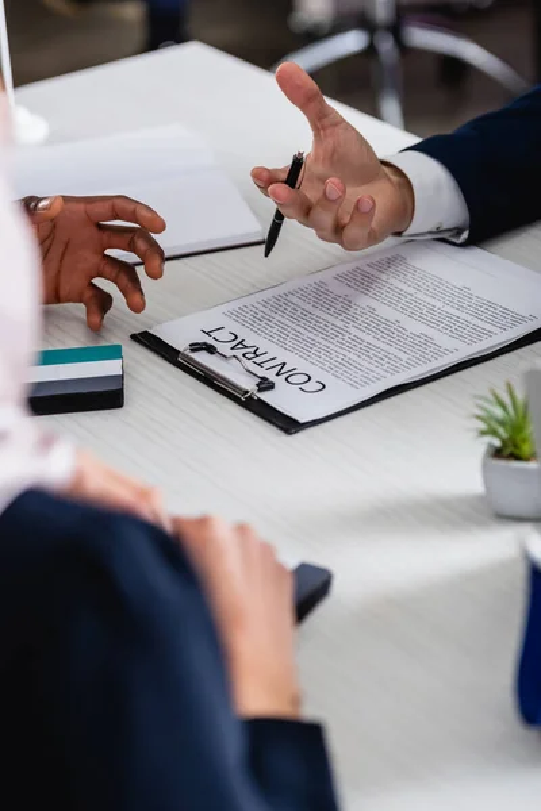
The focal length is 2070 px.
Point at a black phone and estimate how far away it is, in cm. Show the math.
Location: (310, 588)
Endpoints: (299, 622), (317, 567)
Span in the image = √((317 - 299)² + (622 - 567)²) = 58 px
Real span ≈ 5.2 cm
Depth = focal length · real span / span in the image = 2070 · 5.2 / 58 = 185.6 cm
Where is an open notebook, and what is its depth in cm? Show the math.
Location: (148, 181)
Endpoints: (18, 152), (256, 219)
Span in the image = √((256 - 18)² + (219 - 152)²) = 247 px
Real span ≈ 30.9 cm
Depth = focal length · real span / span in the image = 2070 · 30.9 / 247 = 259.0 cm
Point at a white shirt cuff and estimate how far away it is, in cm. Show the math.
Location: (433, 199)
Endpoints: (410, 152), (459, 243)
Span in the image = √((459 - 410)² + (243 - 152)²) = 103 px
Real span ≈ 12.3 cm
Depth = focal length · real span / span in the image = 2070 · 12.3 / 103 = 247.2 cm
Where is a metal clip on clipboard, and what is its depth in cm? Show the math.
Location: (219, 377)
Endpoints: (183, 349), (271, 391)
Span in the image = √((271 - 183)² + (391 - 349)²) = 98 px
Real span ≈ 10.1 cm
Depth = focal length · real span / span in the image = 2070 · 10.1 / 98 = 213.3 cm
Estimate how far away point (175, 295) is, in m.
2.35
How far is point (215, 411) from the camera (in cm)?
210.5
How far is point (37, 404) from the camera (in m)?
2.10
